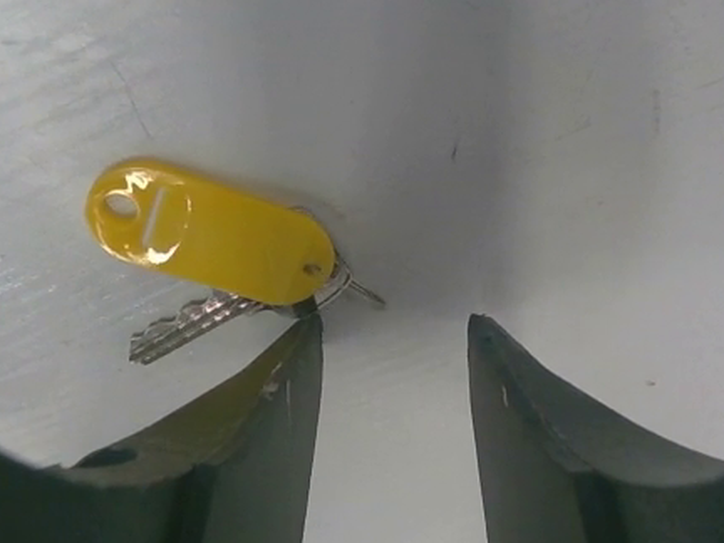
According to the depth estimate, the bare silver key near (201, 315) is 14 cm from the camera.
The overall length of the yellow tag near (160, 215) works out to 5 cm.
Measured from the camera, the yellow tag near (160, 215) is 12 cm away.
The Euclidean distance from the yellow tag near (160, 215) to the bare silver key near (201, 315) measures 3 cm.
